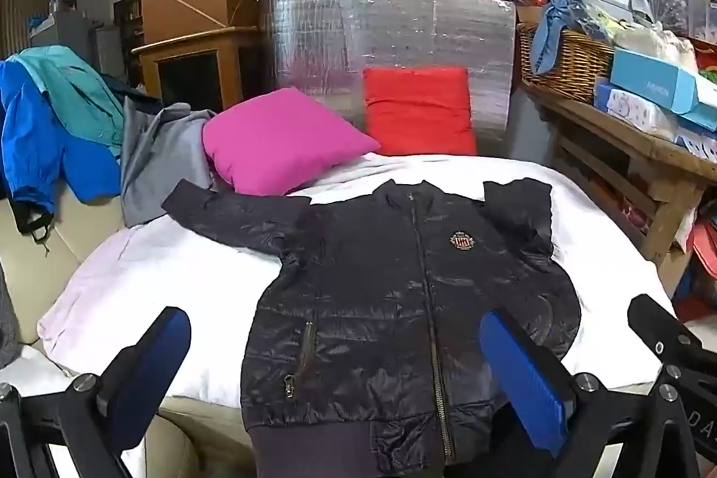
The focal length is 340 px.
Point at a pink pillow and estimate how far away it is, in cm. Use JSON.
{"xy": [279, 140], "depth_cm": 84.0}
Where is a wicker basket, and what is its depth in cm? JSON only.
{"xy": [584, 60], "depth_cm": 73.7}
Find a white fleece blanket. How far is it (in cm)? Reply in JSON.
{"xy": [159, 265], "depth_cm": 62.2}
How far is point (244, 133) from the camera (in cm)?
84.9
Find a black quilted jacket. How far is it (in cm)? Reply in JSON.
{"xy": [365, 375], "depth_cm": 33.3}
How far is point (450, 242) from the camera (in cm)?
61.3
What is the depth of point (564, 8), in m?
0.690
